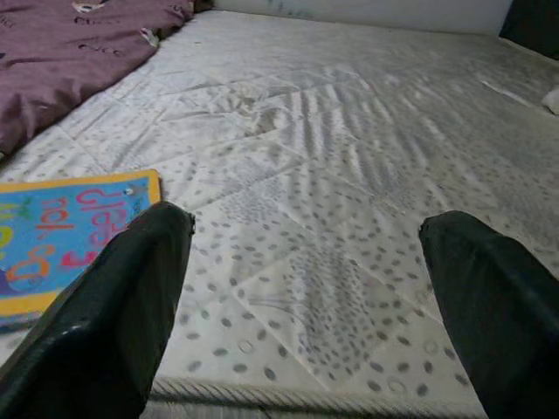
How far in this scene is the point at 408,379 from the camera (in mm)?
225

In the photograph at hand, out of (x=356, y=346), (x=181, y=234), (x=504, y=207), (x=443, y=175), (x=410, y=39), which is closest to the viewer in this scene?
(x=181, y=234)

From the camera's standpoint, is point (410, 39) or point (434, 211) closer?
point (434, 211)

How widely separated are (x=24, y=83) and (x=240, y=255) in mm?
416

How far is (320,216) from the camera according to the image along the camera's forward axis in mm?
352

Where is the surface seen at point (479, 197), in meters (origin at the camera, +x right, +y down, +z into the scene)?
(0.231, -0.008, 0.411)

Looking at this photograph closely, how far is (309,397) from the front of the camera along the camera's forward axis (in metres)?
0.211

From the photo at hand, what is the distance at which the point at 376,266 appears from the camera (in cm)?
30.3

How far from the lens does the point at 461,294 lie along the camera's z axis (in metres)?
0.082

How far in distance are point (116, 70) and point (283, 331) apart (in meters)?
0.583

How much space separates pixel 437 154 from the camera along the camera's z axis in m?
0.493

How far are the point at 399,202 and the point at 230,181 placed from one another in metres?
0.187

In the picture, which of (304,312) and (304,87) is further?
(304,87)

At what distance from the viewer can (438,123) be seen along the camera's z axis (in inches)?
23.22

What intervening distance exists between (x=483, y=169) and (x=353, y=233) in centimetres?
25.3

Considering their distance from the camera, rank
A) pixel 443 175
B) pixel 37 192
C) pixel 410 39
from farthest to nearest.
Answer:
pixel 410 39
pixel 443 175
pixel 37 192

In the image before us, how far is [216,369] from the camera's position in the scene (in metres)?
0.219

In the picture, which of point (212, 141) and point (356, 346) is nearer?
point (356, 346)

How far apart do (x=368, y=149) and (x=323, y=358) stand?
321mm

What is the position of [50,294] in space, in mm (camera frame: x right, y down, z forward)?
(-161, 62, 244)

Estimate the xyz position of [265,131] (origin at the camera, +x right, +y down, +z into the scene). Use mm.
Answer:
(-23, -105, 502)

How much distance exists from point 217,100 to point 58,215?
0.335 meters

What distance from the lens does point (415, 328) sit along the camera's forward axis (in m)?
0.256
